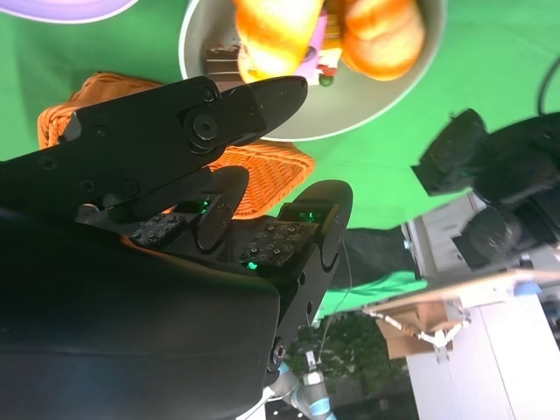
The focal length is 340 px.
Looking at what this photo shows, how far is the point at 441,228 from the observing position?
236.6 centimetres

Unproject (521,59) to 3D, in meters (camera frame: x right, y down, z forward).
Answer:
(0.294, -0.186, 0.418)

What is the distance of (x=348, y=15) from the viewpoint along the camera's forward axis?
25.3cm

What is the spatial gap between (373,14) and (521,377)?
268.5cm

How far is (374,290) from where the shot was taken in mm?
1271

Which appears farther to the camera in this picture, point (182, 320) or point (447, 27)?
point (447, 27)

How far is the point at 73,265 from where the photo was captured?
5.5 centimetres

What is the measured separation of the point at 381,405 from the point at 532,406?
3447 mm

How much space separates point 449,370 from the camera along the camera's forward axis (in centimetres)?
245.5

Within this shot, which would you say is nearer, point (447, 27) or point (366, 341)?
point (447, 27)

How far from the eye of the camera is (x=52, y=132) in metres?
0.300

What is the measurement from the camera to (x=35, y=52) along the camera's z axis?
1.040 feet

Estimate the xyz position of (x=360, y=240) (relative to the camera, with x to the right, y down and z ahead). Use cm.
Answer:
(28.9, 11.8, 129.0)

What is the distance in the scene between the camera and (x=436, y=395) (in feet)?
8.201

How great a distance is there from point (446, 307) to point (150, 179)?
272.6cm

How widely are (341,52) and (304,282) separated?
0.254m

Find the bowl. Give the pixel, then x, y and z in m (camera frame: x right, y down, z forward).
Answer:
(376, 97), at (0.089, -0.108, 0.327)

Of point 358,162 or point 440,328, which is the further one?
point 440,328
